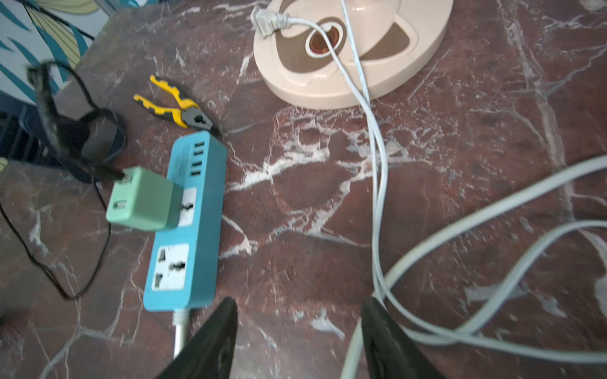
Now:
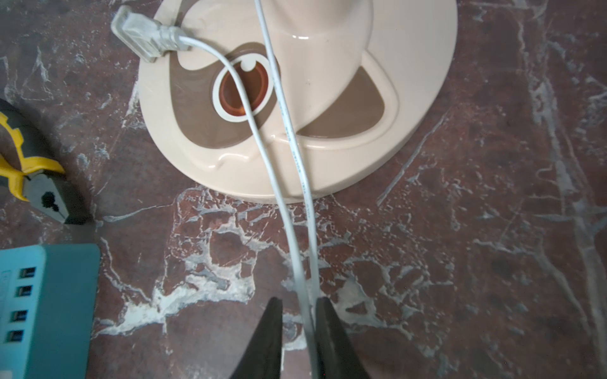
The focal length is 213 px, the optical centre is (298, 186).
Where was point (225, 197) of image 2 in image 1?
[307, 110]
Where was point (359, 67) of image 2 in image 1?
[393, 22]
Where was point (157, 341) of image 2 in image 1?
[267, 189]
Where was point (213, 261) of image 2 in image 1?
[301, 143]
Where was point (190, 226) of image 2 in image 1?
[285, 128]
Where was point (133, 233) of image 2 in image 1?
[248, 136]
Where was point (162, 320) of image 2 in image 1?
[270, 178]
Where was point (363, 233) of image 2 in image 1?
[398, 116]
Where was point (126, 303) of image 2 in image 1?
[246, 172]
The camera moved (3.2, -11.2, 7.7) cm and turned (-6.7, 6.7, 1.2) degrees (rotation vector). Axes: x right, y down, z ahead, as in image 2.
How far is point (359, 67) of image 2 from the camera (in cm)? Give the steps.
In image 1: (393, 22)
Lens distortion: small, but non-square pixels can throw off triangulation
Estimated depth ≈ 12.2 cm
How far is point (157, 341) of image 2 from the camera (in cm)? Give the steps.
In image 1: (267, 189)
Lens distortion: small, but non-square pixels can throw off triangulation
Estimated depth ≈ 13.3 cm
